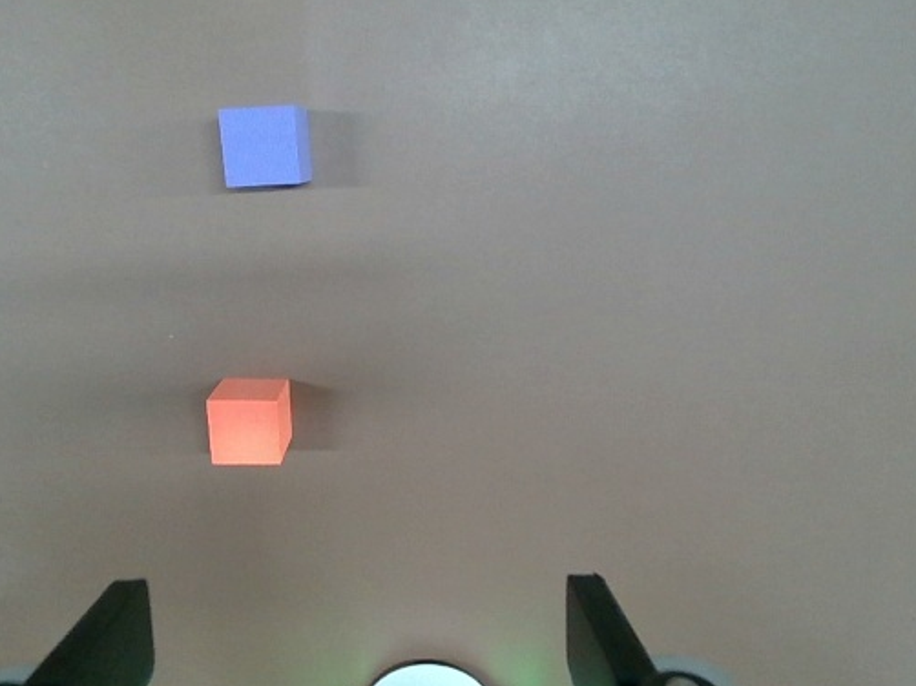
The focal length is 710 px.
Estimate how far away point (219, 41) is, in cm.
58.3
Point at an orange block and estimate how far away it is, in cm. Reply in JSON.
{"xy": [249, 424], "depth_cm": 61.0}
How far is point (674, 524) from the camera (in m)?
0.686
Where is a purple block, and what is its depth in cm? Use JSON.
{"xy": [265, 146], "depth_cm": 54.8}
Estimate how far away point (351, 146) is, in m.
0.602
